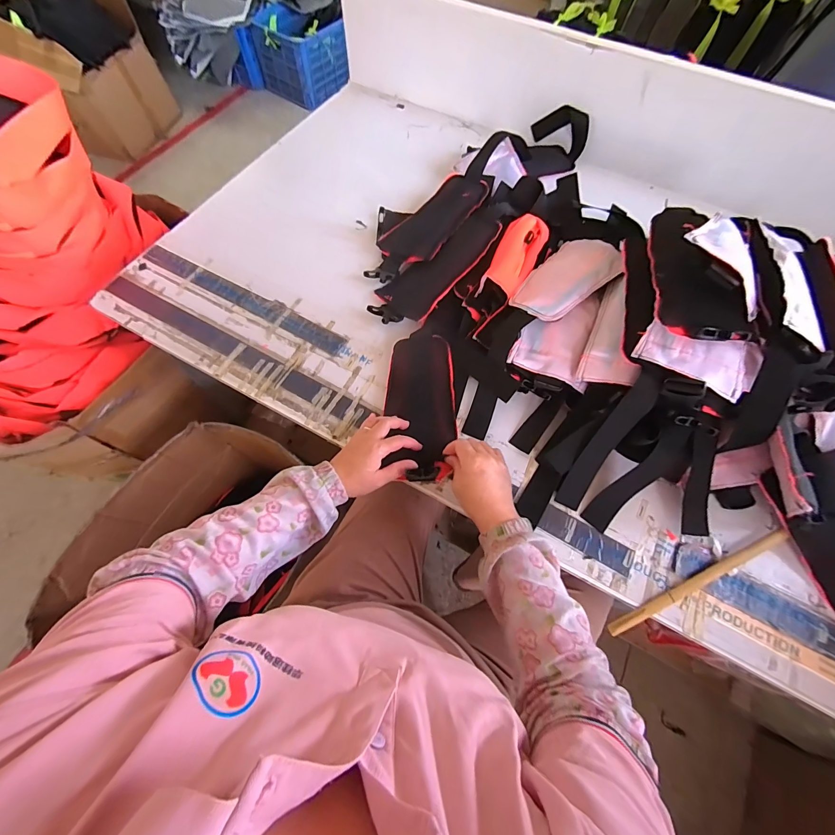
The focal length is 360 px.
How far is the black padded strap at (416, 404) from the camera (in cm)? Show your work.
Edges: (422, 329), (419, 482)
True span ≈ 24.0 cm
Span in the image = √((422 − 419)² + (482 − 329)²) = 153 px
Depth = focal length × true span / span in the image = 360 × 24.0 / 153 = 56.5 cm
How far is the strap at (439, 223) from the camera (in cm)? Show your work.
Edges: (387, 256), (482, 178)
True span ≈ 23.7 cm
Span in the image = √((482 − 387)² + (256 − 178)²) = 123 px
Depth = focal length × true span / span in the image = 360 × 23.7 / 123 = 69.4 cm
